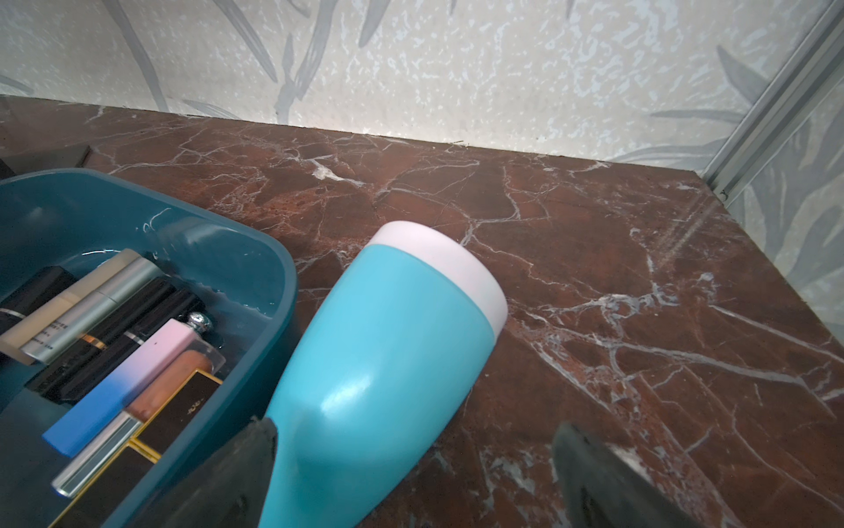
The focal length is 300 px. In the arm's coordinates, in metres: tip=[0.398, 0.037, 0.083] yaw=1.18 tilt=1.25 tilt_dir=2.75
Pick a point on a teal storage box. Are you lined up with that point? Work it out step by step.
Teal storage box: pixel (74, 215)
Where the gripper would land if lowered vertically: (412, 461)
Gap right in the image ≈ -0.259 m
Gap up in the image ≈ 0.150 m
Image right, in the arm's axes = (cos(yaw), sin(yaw)) = (cos(1.18), sin(1.18)) = (0.381, 0.925)
Image up, in the arm's axes = (-sin(yaw), cos(yaw)) = (-0.925, 0.381)
Move = gap right · image right + gap up · image up = -0.259 · (0.381, 0.925) + 0.150 · (-0.925, 0.381) = (-0.237, -0.182) m
New position = tip + move = (0.398, 0.037) + (-0.237, -0.182) = (0.161, -0.145) m
Length of the move = √((-0.237)² + (-0.182)²) = 0.299 m
Lined up (within 0.02 m)? 0.299 ≥ 0.02, so no
